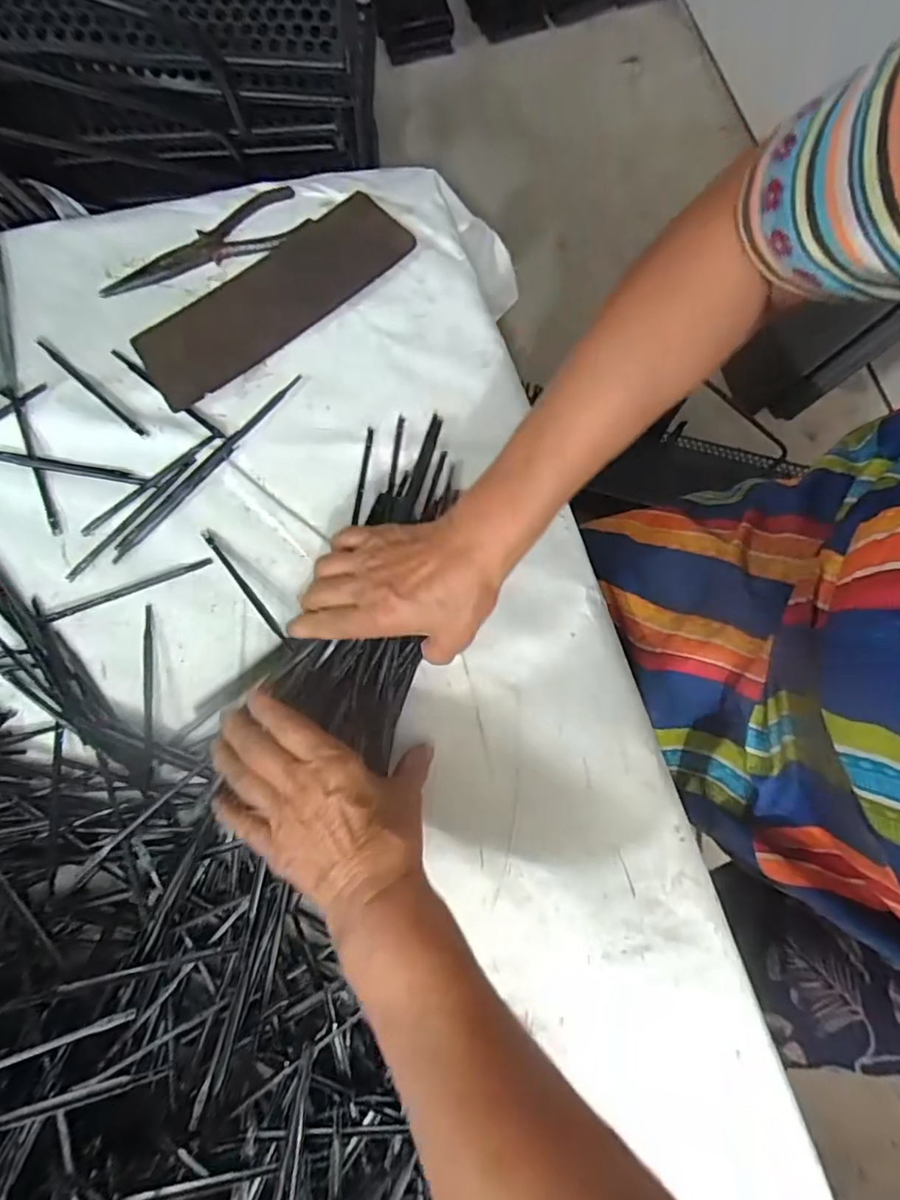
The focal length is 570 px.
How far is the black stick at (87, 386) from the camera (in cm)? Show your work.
Edges: (37, 338), (148, 435)
True span ≈ 12.3 cm
Span in the image = √((148 - 37)² + (435 - 338)²) = 147 px
Distance from the camera = focal length × true span / span in the image = 570 × 12.3 / 147 = 47.7 cm
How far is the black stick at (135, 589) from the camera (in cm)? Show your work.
Edges: (45, 618), (211, 560)
True span ≈ 13.8 cm
Span in the image = √((211 - 45)² + (618 - 560)²) = 176 px
Distance from the camera = focal length × true span / span in the image = 570 × 13.8 / 176 = 44.7 cm
